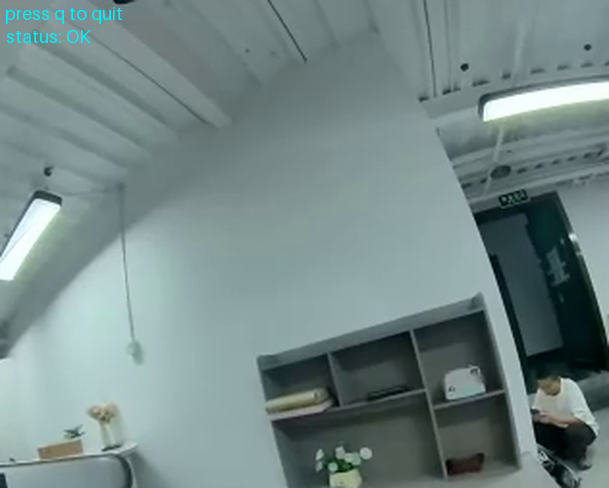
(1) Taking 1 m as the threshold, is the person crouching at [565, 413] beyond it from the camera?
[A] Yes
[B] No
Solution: A
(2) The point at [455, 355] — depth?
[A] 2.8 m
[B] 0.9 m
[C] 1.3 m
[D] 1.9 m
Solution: B
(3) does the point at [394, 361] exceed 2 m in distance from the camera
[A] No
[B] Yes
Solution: A
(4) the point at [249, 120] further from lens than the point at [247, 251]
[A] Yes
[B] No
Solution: A
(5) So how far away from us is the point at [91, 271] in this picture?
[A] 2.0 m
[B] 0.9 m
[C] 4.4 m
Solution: A
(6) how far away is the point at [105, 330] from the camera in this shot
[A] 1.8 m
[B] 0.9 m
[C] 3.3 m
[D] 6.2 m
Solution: A
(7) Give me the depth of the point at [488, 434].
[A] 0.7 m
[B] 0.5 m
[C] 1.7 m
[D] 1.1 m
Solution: A
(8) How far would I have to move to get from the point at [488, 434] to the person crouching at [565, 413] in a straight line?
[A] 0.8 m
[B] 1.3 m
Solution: B
